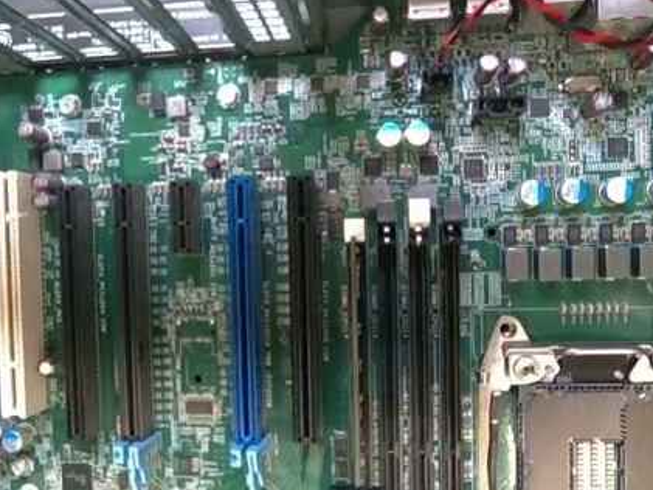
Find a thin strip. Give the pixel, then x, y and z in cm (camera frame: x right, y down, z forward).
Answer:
(355,358), at (1.0, 3.9, 20.6)

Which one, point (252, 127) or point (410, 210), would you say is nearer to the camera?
point (410, 210)

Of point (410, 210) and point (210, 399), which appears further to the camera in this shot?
point (210, 399)

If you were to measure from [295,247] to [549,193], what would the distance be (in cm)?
8.6

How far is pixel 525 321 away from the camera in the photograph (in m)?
0.205

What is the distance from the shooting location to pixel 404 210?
209 millimetres

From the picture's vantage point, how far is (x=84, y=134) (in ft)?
0.724

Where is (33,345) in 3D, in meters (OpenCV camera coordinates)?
(-0.104, 0.036, 0.212)

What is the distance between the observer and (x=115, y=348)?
0.710 feet

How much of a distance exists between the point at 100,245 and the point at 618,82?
186 mm

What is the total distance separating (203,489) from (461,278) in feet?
0.388

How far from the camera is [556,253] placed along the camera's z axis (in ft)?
0.651

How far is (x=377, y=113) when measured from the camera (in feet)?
0.693

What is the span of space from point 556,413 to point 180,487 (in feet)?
0.439

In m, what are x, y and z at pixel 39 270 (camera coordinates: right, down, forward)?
(-0.104, 0.009, 0.218)

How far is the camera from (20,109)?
0.222 meters

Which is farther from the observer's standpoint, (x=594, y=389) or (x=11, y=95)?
(x=11, y=95)

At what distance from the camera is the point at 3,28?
0.185 metres
